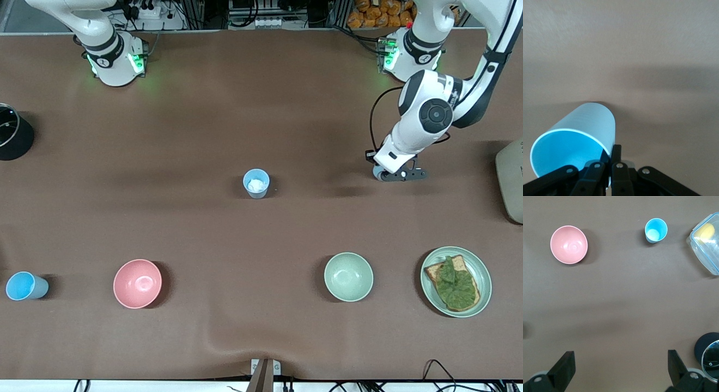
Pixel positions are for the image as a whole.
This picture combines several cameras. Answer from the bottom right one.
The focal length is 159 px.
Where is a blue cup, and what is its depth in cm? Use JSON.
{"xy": [656, 230], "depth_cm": 59.7}
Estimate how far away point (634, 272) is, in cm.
62.7
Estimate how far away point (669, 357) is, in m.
0.143
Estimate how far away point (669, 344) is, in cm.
66.0
